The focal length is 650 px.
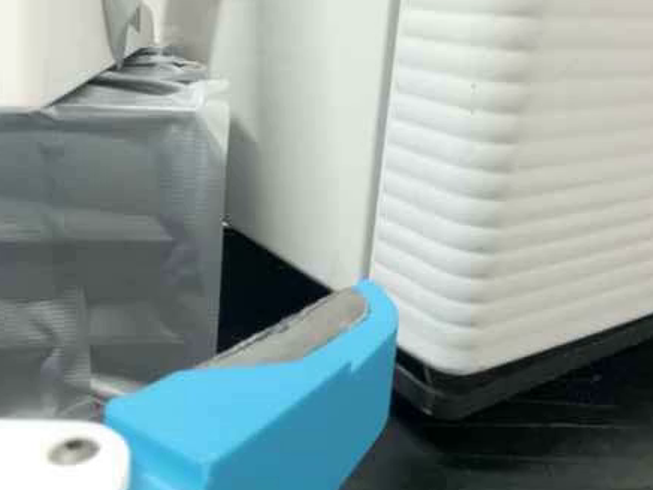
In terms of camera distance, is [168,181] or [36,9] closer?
[36,9]

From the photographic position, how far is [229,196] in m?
0.28

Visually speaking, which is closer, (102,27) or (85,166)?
(85,166)

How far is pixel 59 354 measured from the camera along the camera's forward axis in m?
0.20

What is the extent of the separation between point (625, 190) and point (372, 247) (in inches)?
2.97

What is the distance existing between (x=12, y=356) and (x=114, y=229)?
5.5 centimetres

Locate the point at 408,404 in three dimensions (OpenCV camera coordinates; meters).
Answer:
(0.030, 0.058, 0.245)

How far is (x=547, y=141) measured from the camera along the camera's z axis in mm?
173

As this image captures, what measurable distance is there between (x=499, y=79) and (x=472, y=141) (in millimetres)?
16

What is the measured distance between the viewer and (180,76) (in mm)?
220

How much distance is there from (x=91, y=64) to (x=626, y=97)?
15.6cm

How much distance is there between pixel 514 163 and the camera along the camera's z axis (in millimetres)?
170

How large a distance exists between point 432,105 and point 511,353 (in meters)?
0.08

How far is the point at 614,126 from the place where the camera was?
185mm

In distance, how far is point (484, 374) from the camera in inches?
8.17

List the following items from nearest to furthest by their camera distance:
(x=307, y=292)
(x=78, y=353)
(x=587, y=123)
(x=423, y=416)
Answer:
(x=587, y=123) < (x=78, y=353) < (x=423, y=416) < (x=307, y=292)

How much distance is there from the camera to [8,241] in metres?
0.19

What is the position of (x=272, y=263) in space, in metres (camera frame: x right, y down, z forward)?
(-0.028, 0.010, 0.342)

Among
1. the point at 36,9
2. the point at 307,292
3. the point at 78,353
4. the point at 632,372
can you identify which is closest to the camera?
the point at 36,9

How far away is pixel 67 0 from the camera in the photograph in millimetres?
172

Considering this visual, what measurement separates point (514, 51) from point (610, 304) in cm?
10.0

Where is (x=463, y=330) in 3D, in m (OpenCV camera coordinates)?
(0.038, 0.024, 0.187)

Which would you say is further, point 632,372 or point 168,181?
point 632,372
